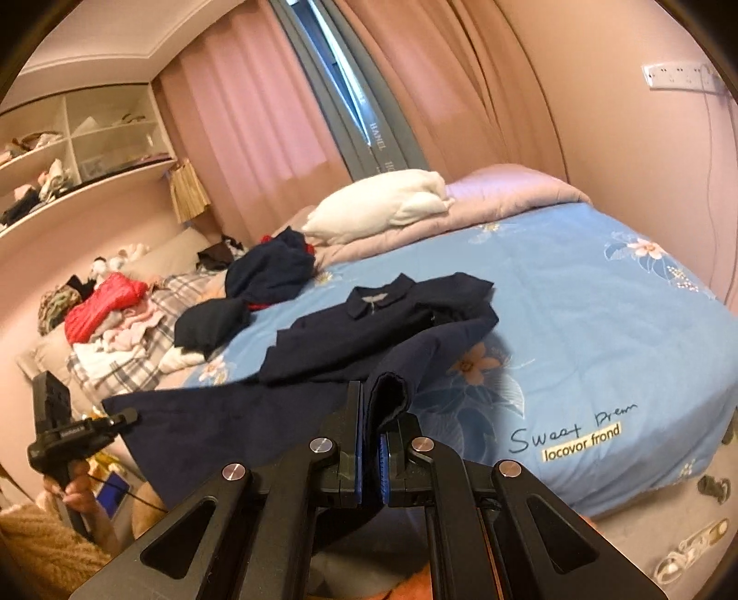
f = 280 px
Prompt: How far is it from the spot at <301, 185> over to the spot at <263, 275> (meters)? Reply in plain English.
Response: Straight-line distance, the spot at <301, 185> to the spot at <263, 275>: 0.928 meters.

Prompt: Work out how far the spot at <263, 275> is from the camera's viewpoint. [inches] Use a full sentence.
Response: Measured from the camera, the spot at <263, 275> is 37.9 inches away.

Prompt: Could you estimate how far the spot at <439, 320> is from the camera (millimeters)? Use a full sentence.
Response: The spot at <439, 320> sits 402 millimeters from the camera.

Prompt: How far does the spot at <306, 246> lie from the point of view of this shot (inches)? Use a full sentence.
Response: Relative to the camera, the spot at <306, 246> sits at a depth of 41.6 inches.

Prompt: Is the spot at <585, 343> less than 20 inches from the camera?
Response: yes

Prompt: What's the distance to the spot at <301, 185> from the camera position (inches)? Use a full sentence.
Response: The spot at <301, 185> sits 63.0 inches from the camera.

